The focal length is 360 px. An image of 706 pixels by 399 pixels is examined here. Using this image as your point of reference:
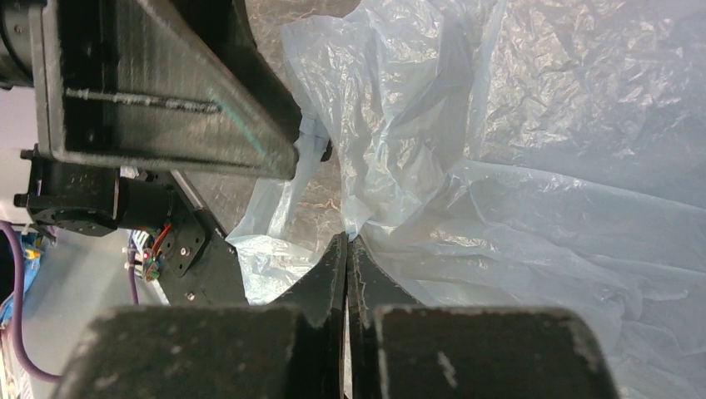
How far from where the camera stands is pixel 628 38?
0.722ft

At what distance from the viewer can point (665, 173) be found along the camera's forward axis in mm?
202

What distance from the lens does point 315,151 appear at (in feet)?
0.683

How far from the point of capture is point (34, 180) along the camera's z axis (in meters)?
0.336

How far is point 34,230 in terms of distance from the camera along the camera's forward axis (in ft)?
2.122

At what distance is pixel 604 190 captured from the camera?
0.211 m

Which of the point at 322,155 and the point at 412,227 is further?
the point at 412,227

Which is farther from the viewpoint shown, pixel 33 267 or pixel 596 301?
pixel 33 267

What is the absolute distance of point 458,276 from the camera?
237 millimetres

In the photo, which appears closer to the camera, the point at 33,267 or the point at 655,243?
the point at 655,243

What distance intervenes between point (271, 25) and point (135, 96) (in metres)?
0.350

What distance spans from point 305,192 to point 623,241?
253 mm

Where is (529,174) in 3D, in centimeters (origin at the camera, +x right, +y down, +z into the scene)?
(11.4, -1.6, 22.8)

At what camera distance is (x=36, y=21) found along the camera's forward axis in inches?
4.58

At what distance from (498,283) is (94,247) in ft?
1.992

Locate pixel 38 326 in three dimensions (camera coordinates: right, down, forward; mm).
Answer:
(-544, 219, 622)

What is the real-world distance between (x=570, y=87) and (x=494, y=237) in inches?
4.24
